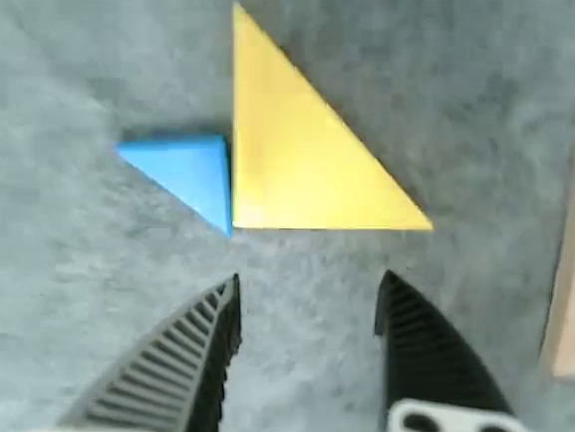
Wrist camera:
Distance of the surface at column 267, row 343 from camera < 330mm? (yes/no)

Yes

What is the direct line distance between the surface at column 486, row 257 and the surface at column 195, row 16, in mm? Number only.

129

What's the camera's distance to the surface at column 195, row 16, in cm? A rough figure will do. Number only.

13

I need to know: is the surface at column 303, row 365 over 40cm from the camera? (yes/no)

No

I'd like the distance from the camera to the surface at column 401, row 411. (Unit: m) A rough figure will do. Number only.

0.08

